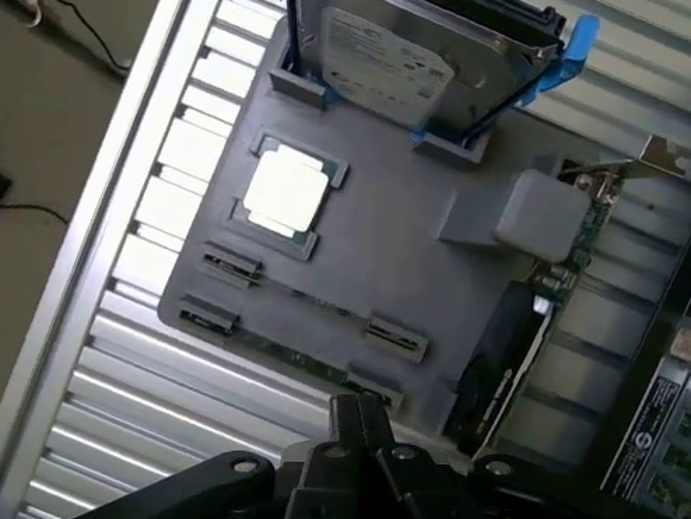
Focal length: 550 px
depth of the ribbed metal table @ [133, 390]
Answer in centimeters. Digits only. 35.1
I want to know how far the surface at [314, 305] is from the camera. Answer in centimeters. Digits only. 34.2
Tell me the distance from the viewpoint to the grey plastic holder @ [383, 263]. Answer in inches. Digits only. 13.5
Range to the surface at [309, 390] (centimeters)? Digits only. 35.3
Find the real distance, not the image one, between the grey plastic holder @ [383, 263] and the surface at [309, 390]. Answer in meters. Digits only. 0.095
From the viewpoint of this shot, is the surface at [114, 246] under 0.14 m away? Nope
